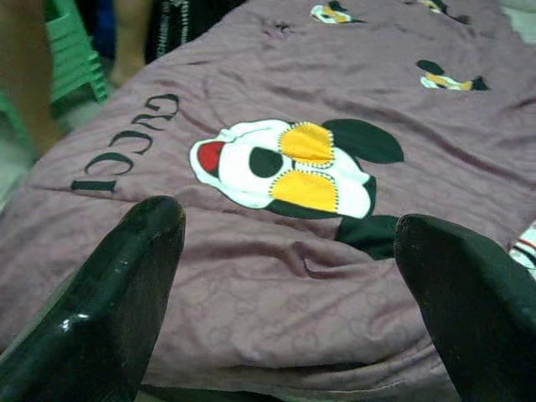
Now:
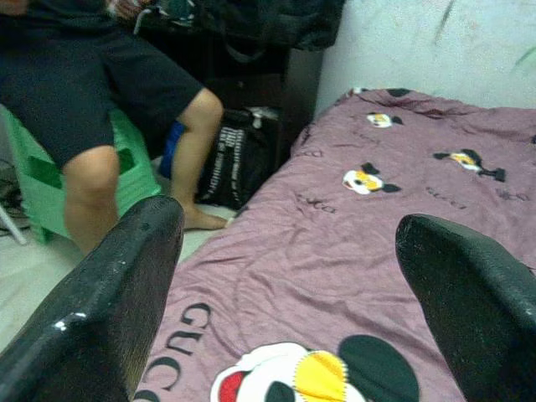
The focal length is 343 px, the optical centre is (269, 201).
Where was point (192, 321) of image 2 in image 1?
[159, 108]
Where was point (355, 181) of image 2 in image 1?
[322, 15]
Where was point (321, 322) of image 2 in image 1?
[301, 108]
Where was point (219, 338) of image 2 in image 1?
[191, 120]
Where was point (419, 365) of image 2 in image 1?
[401, 137]
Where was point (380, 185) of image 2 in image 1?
[349, 19]
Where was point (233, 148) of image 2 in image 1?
[179, 9]
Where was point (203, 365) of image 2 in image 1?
[176, 138]
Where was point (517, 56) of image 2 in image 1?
out of view
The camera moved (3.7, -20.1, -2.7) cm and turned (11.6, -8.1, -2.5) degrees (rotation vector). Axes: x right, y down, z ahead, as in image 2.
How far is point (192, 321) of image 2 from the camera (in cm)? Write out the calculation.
Match in image 1: (159, 108)
Lens distortion: small
With the camera's turn undone = (159, 108) rotated by (-11.6, 8.1, 2.5) degrees = (216, 178)
Shift in y = 178 - 321 = -143 px
Pixels from centre = 178 - 201 = -23 px
Depth = (focal length × move down - pixels from centre × move ahead) / shift = (343 × (-20.1) - (-23) × (-2.7)) / (-143) = (-6894.3 - 62.1) / (-143) = -6956.4 / (-143) = 48.6 cm
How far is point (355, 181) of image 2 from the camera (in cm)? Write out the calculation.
Match in image 1: (322, 15)
Lens distortion: small
With the camera's turn undone = (322, 15) rotated by (-11.6, 8.1, 2.5) degrees = (373, 96)
Shift in y = 96 - 181 = -85 px
Pixels from centre = 96 - 201 = -105 px
Depth = (focal length × move down - pixels from centre × move ahead) / shift = (343 × (-20.1) - (-105) × (-2.7)) / (-85) = (-6894.3 - 283.5) / (-85) = -7177.8 / (-85) = 84.4 cm
